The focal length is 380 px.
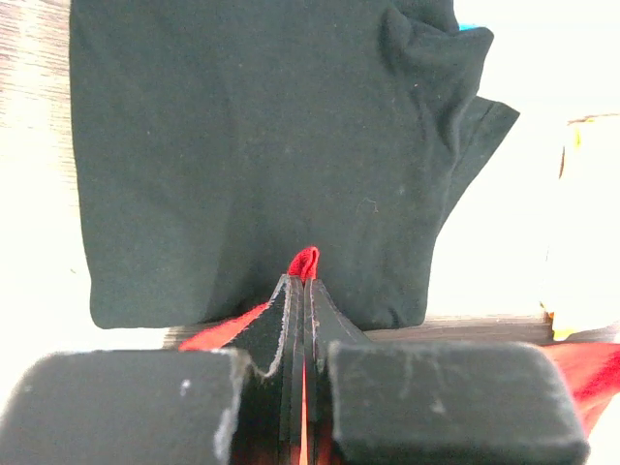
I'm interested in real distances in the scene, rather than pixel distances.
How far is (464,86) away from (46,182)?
0.816 feet

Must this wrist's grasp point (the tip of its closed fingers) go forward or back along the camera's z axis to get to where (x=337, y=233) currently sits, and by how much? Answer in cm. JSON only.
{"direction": "forward", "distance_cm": 9.2}

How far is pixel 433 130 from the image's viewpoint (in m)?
0.230

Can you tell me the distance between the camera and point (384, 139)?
22.9 cm

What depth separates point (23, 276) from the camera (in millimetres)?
234

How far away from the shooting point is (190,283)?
22.4 centimetres

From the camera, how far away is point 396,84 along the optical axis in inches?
8.59

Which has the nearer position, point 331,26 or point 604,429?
point 331,26

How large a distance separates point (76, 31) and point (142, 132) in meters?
0.052

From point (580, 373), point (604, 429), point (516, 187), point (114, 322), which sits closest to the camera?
point (114, 322)

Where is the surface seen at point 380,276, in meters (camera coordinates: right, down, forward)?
(0.047, 0.028, 0.259)

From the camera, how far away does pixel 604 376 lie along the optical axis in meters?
0.470

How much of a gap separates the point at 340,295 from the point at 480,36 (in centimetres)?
17.0

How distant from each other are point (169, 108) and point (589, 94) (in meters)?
0.395

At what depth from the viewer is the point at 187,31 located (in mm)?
183

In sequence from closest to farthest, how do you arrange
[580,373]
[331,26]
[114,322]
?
[331,26]
[114,322]
[580,373]

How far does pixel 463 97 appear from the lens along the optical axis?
0.212m

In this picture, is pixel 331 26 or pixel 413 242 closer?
pixel 331 26

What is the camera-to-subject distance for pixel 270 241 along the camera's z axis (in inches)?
8.95

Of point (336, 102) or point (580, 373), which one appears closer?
point (336, 102)

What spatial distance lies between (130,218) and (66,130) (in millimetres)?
72

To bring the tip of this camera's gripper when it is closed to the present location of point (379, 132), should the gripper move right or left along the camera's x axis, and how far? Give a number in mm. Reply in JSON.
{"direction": "right", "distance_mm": 44}

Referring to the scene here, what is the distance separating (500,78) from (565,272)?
0.228 meters

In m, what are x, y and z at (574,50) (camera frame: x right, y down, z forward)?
(0.243, -0.169, 0.346)

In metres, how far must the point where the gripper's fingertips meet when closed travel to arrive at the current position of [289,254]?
0.084

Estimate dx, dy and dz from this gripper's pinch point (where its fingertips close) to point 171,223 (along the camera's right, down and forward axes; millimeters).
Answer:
(-73, -24, 60)

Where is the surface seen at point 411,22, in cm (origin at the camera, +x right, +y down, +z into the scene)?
(5.4, -11.5, 20.4)
